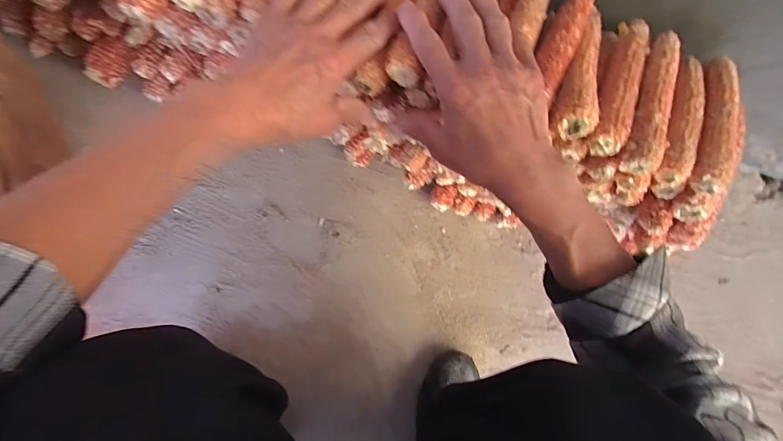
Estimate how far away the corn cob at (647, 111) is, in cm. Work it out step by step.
Opposite edges: (675, 33), (636, 175)
Physical size ≈ 12.6 cm
Size in the image = √((675 − 636)² + (175 − 33)²) = 147 px
Focal length ≈ 380 px
Distance = focal length × physical size / size in the image = 380 × 12.6 / 147 = 32.6 cm
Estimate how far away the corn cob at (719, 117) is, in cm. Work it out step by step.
Opposite edges: (731, 60), (711, 194)
Physical size ≈ 12.1 cm
Size in the image = √((731 − 711)² + (194 − 60)²) = 135 px
Distance = focal length × physical size / size in the image = 380 × 12.1 / 135 = 34.1 cm
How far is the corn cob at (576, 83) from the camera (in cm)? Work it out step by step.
Opposite edges: (594, 8), (592, 132)
Physical size ≈ 10.5 cm
Size in the image = √((594 − 592)² + (132 − 8)²) = 124 px
Distance = focal length × physical size / size in the image = 380 × 10.5 / 124 = 32.2 cm
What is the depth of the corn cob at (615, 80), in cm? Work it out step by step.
Opposite edges: (636, 19), (603, 157)
Physical size ≈ 12.1 cm
Size in the image = √((636 − 603)² + (157 − 19)²) = 142 px
Distance = focal length × physical size / size in the image = 380 × 12.1 / 142 = 32.4 cm
